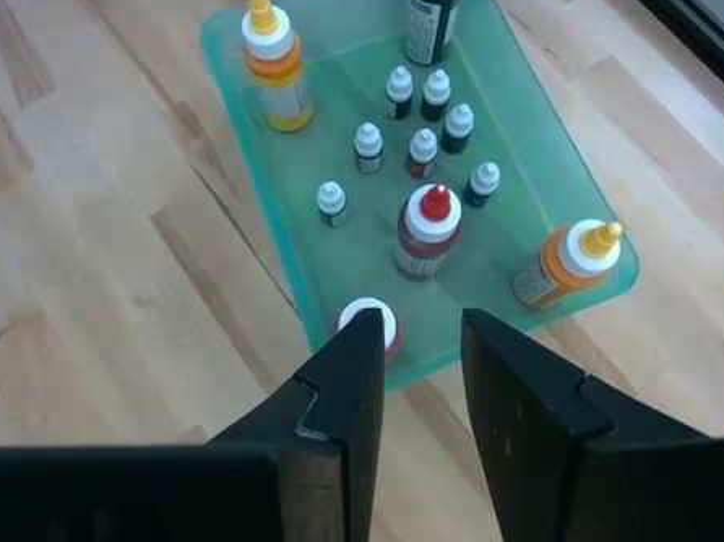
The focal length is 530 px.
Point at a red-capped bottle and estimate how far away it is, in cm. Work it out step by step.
Location: (429, 215)
Opposite edges: (398, 229), (458, 235)
Size in pixels = sqrt((458 - 398)^2 + (235 - 229)^2) = 60 px
Physical size: about 3.1 cm
Distance = focal length * physical size / size in pixels = 530 * 3.1 / 60 = 27.4 cm
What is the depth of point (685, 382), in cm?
33.8
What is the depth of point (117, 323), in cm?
34.2
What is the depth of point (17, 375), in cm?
33.2
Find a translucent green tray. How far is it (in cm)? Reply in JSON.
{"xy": [346, 8], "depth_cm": 37.1}
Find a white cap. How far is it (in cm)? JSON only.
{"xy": [437, 86], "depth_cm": 34.8}
